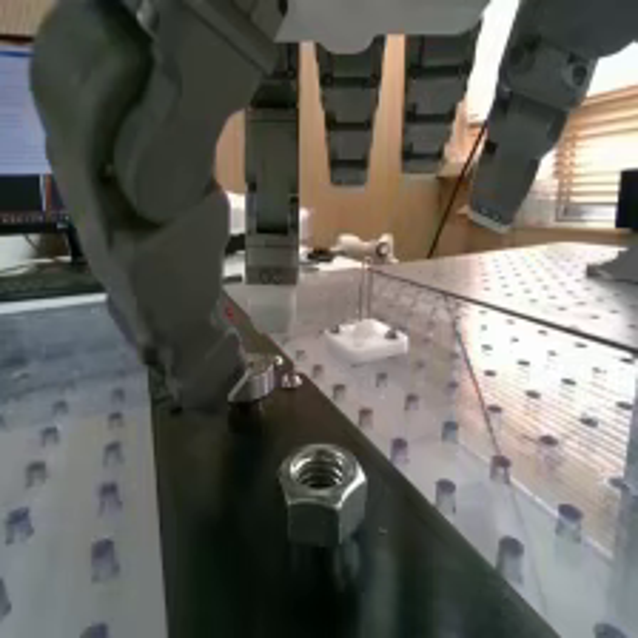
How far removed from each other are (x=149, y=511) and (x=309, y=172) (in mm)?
2728

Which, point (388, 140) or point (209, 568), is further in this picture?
point (388, 140)

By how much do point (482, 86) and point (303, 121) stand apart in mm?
1614

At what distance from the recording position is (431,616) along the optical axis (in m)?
0.078

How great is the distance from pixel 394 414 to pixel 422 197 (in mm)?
3269

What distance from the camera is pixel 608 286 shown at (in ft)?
1.189

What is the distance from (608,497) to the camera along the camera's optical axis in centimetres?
11.8

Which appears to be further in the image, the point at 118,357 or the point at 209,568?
the point at 118,357

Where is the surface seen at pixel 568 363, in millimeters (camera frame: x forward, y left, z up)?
(207, -131, -18)

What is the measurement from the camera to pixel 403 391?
183 millimetres

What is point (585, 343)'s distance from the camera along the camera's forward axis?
0.759 feet

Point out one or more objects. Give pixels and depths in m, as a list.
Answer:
- likely bearing (254, 380): 0.140 m
- dark strip (215, 528): 0.101 m

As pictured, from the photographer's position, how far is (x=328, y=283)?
0.406 m

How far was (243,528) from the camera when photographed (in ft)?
0.328

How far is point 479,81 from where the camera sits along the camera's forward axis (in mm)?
3223

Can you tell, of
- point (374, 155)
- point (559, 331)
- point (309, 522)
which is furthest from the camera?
point (374, 155)

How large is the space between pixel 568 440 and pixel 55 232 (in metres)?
1.036

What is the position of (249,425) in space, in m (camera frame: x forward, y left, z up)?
(0.144, 0.027, -0.030)
